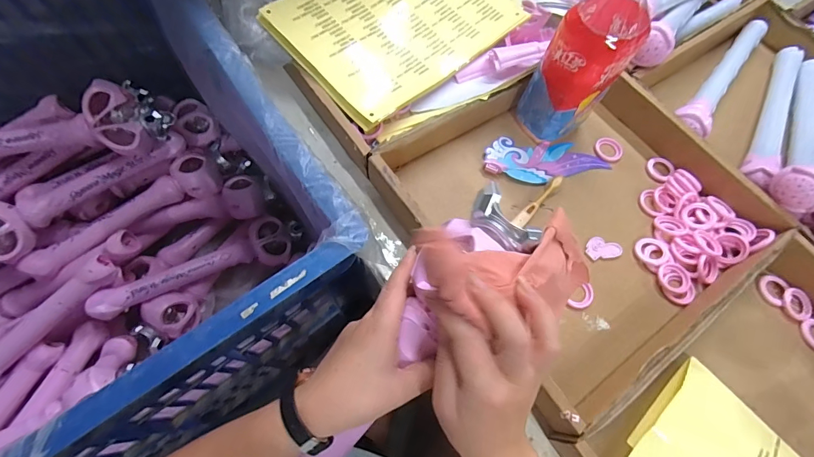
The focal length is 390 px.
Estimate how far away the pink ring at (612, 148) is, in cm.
53.8
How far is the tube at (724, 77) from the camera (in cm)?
58.0
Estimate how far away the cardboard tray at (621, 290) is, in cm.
46.7
